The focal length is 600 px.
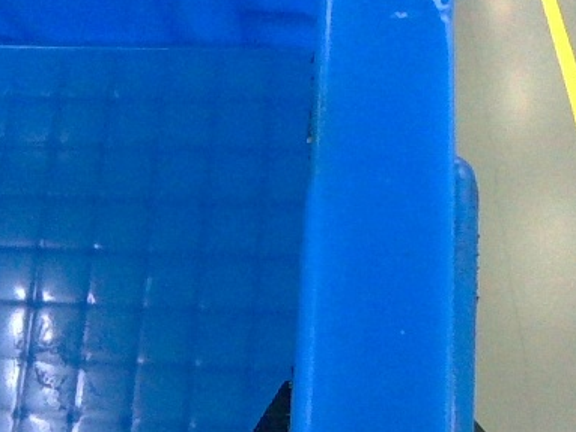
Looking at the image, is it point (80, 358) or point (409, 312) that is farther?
point (80, 358)

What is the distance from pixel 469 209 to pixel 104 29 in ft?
0.69

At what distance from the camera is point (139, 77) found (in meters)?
0.26

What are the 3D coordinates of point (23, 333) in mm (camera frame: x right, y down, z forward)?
(-104, 46, 236)

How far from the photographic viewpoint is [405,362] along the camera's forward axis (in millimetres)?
66

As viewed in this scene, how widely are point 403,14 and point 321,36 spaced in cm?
1.1

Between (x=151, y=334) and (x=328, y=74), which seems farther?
(x=151, y=334)

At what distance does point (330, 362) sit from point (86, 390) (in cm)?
18.6

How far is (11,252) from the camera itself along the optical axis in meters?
0.25

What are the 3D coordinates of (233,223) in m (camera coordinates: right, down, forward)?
(-0.021, 0.003, 0.235)

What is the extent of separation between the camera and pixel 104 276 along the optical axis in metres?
0.24

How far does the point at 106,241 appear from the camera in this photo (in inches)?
9.57

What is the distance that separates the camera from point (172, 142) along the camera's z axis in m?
0.25

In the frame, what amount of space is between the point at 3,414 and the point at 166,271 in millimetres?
82

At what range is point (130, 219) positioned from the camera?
0.802 ft

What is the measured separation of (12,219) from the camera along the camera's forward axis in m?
0.25

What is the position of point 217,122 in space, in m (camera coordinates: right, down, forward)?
(-0.028, -0.037, 0.247)

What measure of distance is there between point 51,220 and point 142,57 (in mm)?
77

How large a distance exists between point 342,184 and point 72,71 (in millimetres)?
222

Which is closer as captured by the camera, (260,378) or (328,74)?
(328,74)

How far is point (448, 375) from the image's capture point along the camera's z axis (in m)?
0.07
